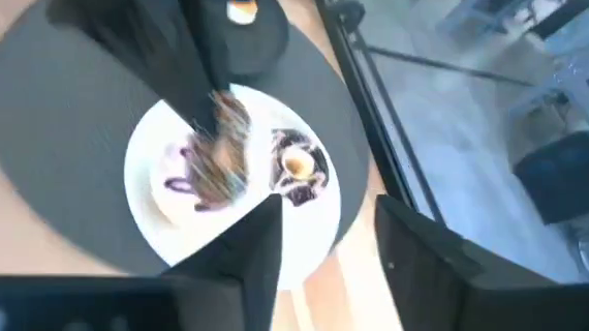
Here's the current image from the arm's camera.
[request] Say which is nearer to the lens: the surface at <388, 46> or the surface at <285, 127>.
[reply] the surface at <285, 127>
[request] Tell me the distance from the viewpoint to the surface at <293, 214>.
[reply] 0.320 metres
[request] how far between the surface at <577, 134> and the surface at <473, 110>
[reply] 0.684 metres
